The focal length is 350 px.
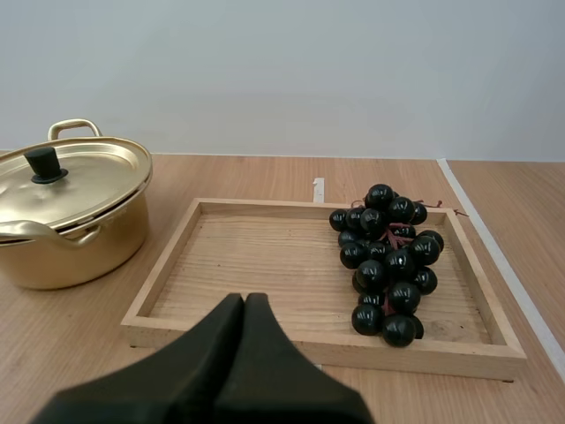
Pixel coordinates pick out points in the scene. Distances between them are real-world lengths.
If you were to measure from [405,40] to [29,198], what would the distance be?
15.85 inches

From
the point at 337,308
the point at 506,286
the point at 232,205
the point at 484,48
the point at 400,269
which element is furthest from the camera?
the point at 484,48

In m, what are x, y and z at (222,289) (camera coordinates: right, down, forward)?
(-0.050, 0.060, 0.278)

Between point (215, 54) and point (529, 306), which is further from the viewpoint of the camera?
point (215, 54)

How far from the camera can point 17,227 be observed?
0.217 meters

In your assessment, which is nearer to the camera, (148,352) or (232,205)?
(148,352)

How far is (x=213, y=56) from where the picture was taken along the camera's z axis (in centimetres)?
41.5

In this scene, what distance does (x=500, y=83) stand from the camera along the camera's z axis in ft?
1.313

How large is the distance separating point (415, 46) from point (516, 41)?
10.7 centimetres

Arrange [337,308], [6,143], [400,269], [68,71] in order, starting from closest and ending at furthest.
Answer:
[400,269] < [337,308] < [68,71] < [6,143]

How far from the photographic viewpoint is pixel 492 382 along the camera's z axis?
0.218m

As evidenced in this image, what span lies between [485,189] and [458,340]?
23.3 cm

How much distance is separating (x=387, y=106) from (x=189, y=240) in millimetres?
292

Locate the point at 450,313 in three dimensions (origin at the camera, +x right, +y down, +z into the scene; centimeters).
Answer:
(12.3, 7.3, 25.4)

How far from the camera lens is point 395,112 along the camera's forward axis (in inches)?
17.08

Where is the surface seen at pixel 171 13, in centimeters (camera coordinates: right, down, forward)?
(-13.0, -23.1, 39.1)

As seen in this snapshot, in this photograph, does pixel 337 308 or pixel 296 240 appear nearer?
pixel 337 308

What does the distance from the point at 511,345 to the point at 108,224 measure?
30.0 cm

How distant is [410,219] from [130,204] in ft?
0.740

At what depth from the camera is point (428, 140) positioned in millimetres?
451

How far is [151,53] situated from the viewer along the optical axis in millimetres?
420

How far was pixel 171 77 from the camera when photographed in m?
0.436

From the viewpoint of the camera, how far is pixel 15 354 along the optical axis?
0.801 feet
